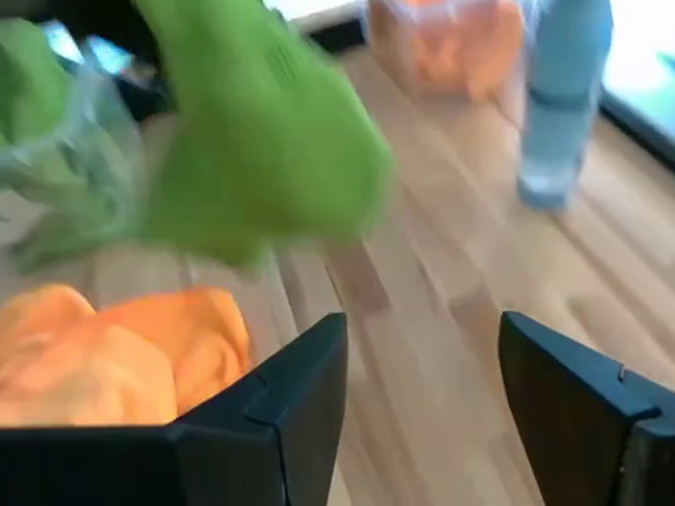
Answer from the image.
Prompt: Which side edge of the image is the bottle at <573, 41> not close to, left or right?
Response: Left.

Prompt: If the bottle at <573, 41> is the target, is a rightward correction in the camera view the wrong move?
Response: No.

Prompt: If the orange cloth at <66, 366> were pushed to the right in the image, would it end up nearer the photo's centre?
Response: Yes.

